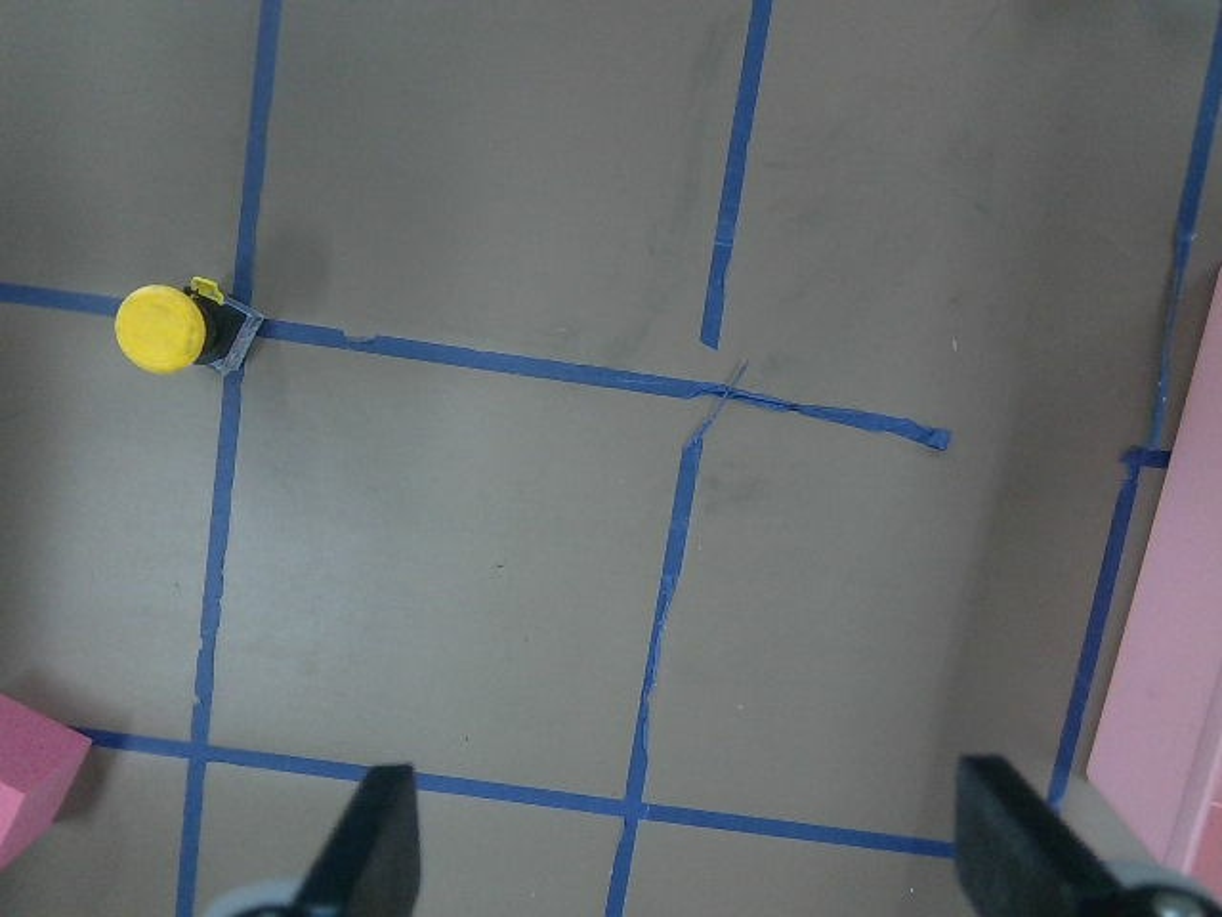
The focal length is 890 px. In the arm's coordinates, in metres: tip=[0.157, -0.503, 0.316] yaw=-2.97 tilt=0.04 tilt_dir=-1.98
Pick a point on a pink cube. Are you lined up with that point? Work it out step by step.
Pink cube: pixel (41, 749)
Going straight down, the gripper lands at: (630, 528)
Error right in the image: about -0.311 m
Error up in the image: about -0.107 m
Image right, in the arm's axes = (cos(yaw), sin(yaw)) = (cos(-2.97), sin(-2.97)) = (-0.985, -0.171)
Image up, in the arm's axes = (-sin(yaw), cos(yaw)) = (0.171, -0.985)
Move = error right * image right + error up * image up = -0.311 * (-0.985, -0.171) + (-0.107) * (0.171, -0.985) = (0.288, 0.159) m
New position = tip + move = (0.157, -0.503) + (0.288, 0.159) = (0.445, -0.344) m
Distance to move = sqrt(0.288^2 + 0.159^2) = 0.329 m
Lined up (within 0.02 m)? 0.329 >= 0.02, so no
